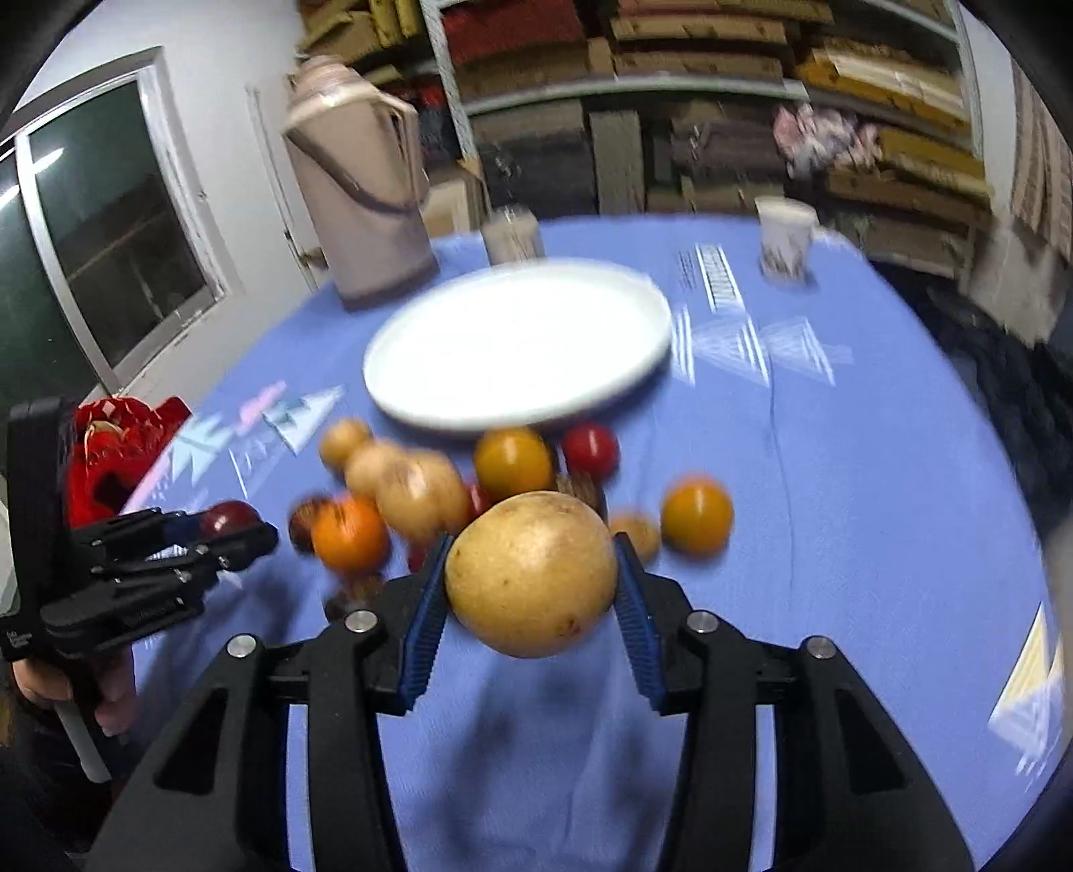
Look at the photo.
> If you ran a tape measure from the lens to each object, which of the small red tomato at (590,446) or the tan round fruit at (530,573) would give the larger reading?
the small red tomato
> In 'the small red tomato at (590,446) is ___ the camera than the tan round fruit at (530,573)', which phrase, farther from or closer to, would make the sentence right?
farther from
